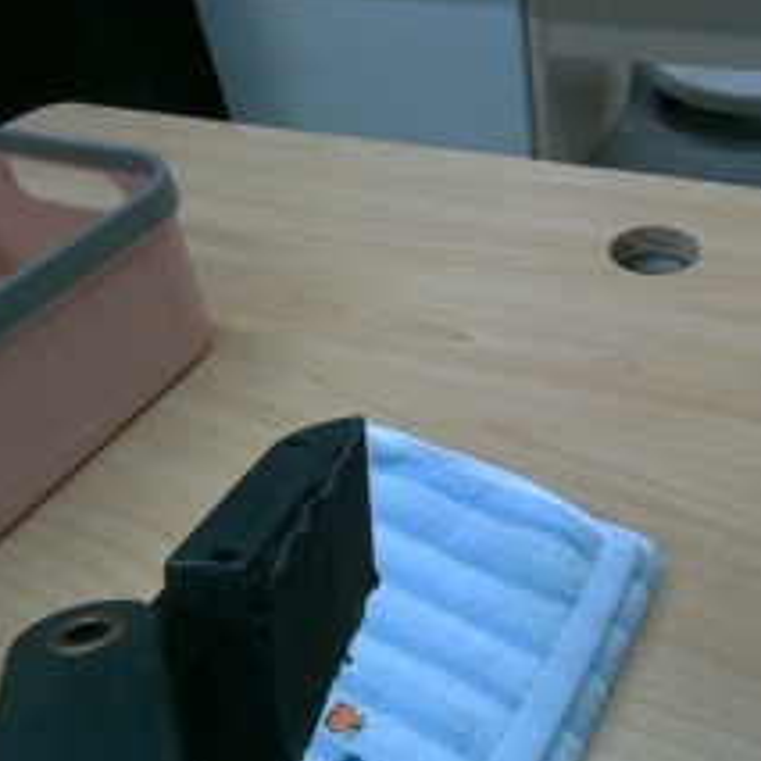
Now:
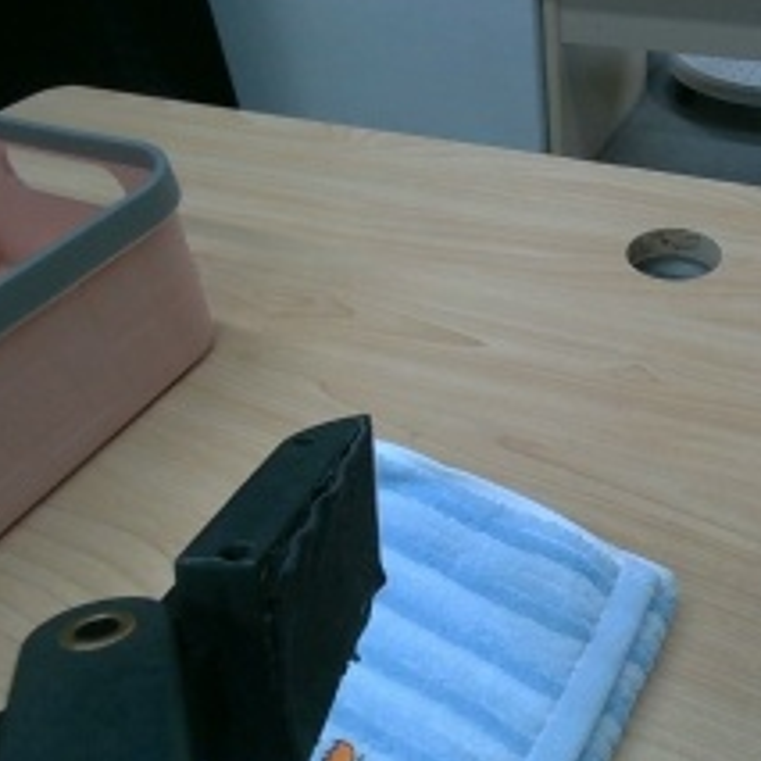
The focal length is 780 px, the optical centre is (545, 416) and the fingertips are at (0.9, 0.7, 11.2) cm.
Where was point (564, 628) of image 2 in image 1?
[551, 594]
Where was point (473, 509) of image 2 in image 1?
[464, 487]
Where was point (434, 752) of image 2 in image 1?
[429, 710]
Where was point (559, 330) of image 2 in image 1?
[545, 323]
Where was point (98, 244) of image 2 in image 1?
[98, 249]
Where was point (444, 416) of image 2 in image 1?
[436, 405]
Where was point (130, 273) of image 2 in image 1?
[130, 276]
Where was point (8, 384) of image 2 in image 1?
[18, 379]
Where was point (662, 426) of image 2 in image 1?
[645, 411]
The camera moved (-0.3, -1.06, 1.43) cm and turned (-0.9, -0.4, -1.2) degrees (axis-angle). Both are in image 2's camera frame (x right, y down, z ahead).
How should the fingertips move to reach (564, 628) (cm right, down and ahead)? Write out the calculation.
Match in image 1: (551, 594)
Lens distortion: small
Corrected for the turn = (551, 594) rotated by (0.9, 0.4, 1.2) degrees = (553, 581)
Disparity in y = 581 - 628 = -47 px
Pixels from centre = 581 - 416 = 165 px
Depth = (focal length * move down - pixels from centre * move ahead) / disparity = (780 * (-1.06) - 165 * 1.43) / (-47) = (-826.8 - 235.95) / (-47) = -1062.75 / (-47) = 22.6 cm
Right of the camera = (x - centre x) * depth / focal length = (564 - 545) * 22.6 / 780 = 0.6 cm
Down from the camera = (y - centre y) * depth / focal length = (628 - 416) * 22.6 / 780 = 6.1 cm
Offset = (right, down, depth) - fingertips = (0.6, 6.1, 22.6) - (0.9, 0.7, 11.2) = (-0.3, 5.4, 11.4) cm
If I closed now, would that point be between the fingertips? no
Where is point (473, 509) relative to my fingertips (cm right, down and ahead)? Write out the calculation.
Match in image 1: (464, 487)
Lens distortion: small
Corrected for the turn = (464, 487) rotated by (0.9, 0.4, 1.2) degrees = (468, 473)
Disparity in y = 473 - 509 = -36 px
Pixels from centre = 473 - 416 = 57 px
Depth = (focal length * move down - pixels from centre * move ahead) / disparity = (780 * (-1.06) - 57 * 1.43) / (-36) = (-826.8 - 81.51) / (-36) = -908.31 / (-36) = 25.2 cm
Right of the camera = (x - centre x) * depth / focal length = (473 - 545) * 25.2 / 780 = -2.3 cm
Down from the camera = (y - centre y) * depth / focal length = (509 - 416) * 25.2 / 780 = 3.0 cm
Offset = (right, down, depth) - fingertips = (-2.3, 3.0, 25.2) - (0.9, 0.7, 11.2) = (-3.2, 2.3, 14.0) cm
If I closed now, would that point be between the fingertips? no
